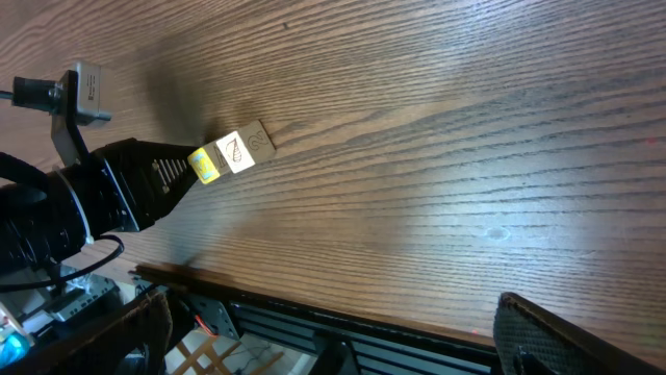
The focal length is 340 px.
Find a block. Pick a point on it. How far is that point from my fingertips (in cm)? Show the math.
Where the fingertips would meet: at (329, 310), depth ≈ 9.5 cm
Block: at (246, 147), depth ≈ 26.8 cm
Forward = object depth − fingertip depth = 26.8 − 9.5 = 17.3 cm
Right of the fingertips ≈ -6.6 cm
Down from the fingertips ≈ -6.5 cm
Straight-line distance = √(forward² + right² + down²) = √(17.3² + (-6.6)² + (-6.5)²) = 19.6 cm
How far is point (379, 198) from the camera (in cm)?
26.1
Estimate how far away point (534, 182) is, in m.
0.199
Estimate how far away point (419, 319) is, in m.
0.298
